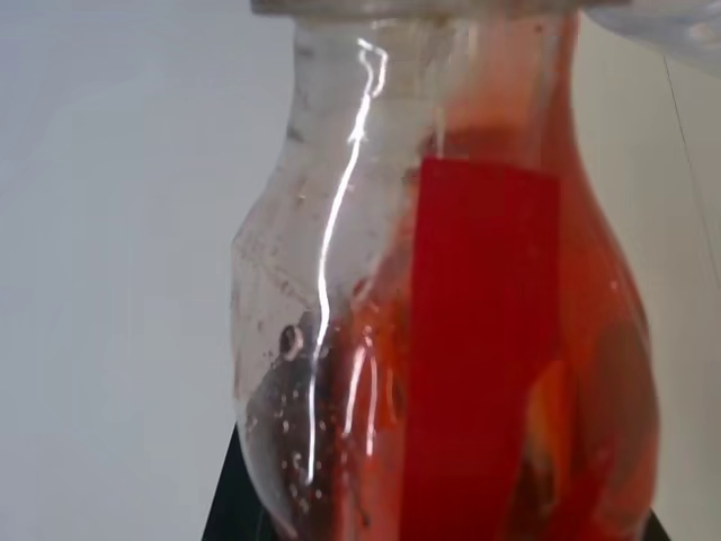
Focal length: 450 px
### Straight-line distance, point <225, 480> to point <700, 160>? [cm] Answer in JSON.
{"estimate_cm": 32.6}

### How far back from the lens is point <225, 480>? [cm] Answer in JSON.
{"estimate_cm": 6.6}

### Which object, point <419, 507> or point <700, 160>, has more distance to the camera? Answer in JSON.
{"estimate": "point <700, 160>"}

